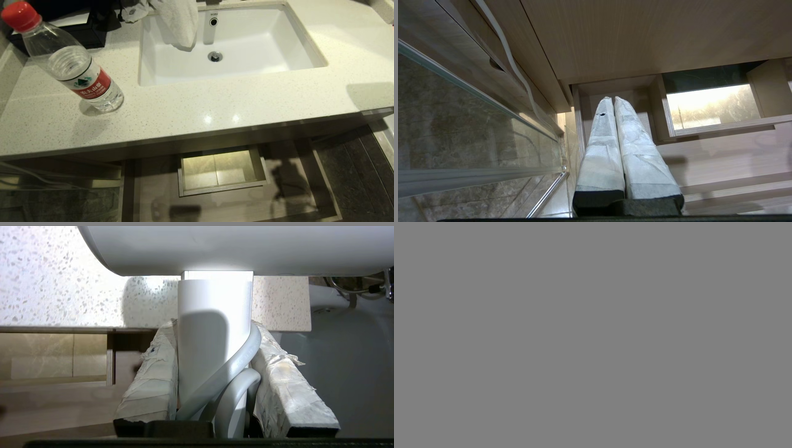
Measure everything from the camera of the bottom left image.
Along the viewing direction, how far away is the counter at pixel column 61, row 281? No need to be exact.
It's about 23 cm away.
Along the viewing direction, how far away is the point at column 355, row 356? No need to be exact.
It's about 90 cm away.
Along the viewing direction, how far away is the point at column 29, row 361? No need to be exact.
It's about 89 cm away.
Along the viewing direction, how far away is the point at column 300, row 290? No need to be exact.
It's about 35 cm away.
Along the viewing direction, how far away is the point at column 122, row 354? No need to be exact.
It's about 79 cm away.
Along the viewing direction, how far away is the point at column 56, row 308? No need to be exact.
It's about 23 cm away.
